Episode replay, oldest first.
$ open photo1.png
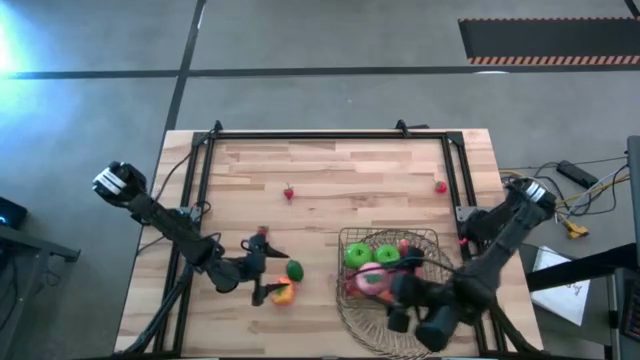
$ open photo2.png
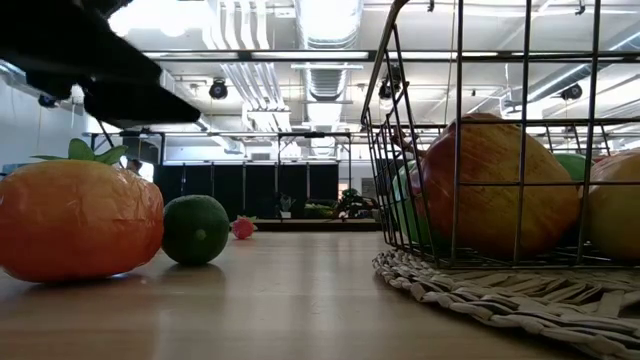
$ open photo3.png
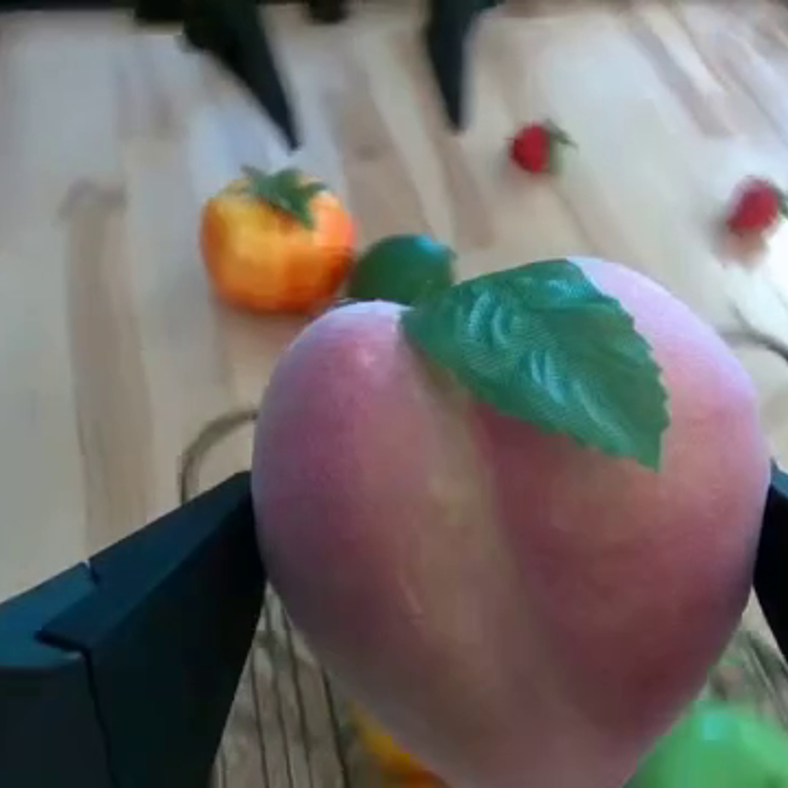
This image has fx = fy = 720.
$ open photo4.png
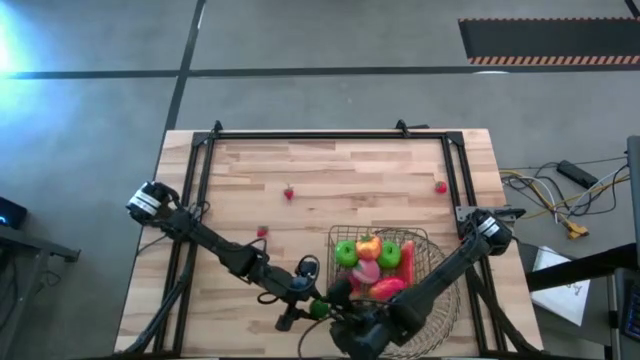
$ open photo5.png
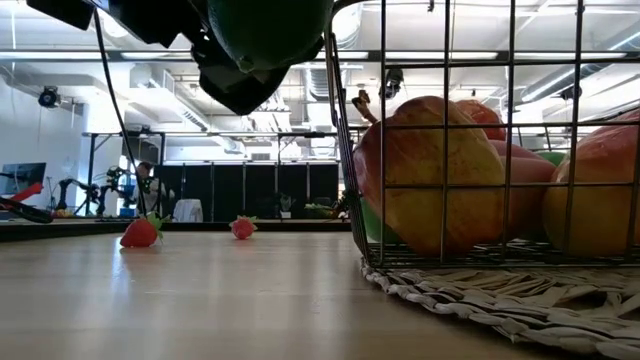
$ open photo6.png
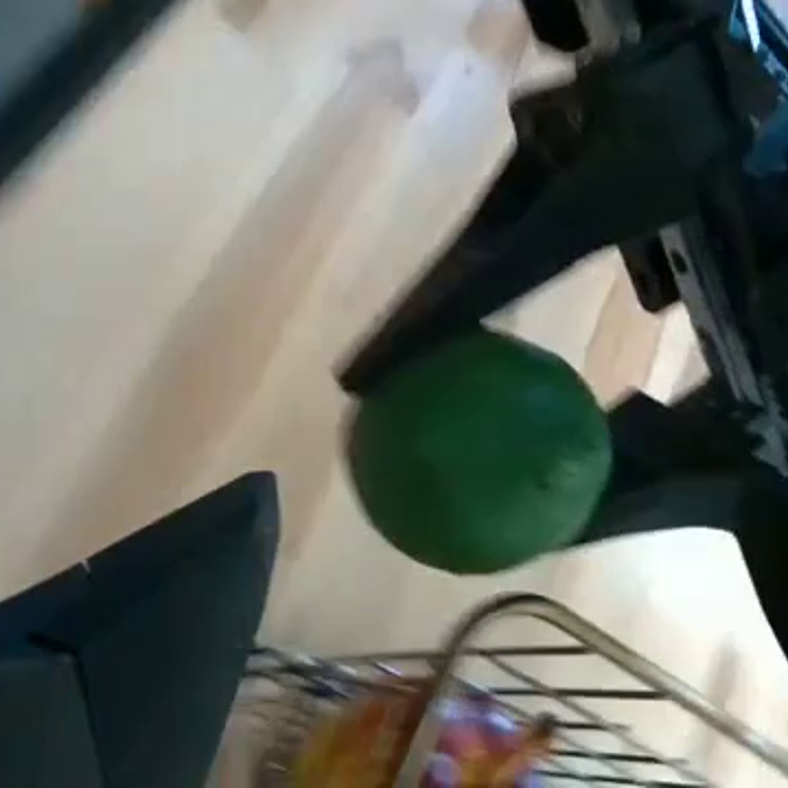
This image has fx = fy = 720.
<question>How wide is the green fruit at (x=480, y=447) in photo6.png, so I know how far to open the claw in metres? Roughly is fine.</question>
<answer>0.05</answer>
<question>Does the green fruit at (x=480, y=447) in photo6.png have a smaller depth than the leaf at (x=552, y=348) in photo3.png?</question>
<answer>no</answer>
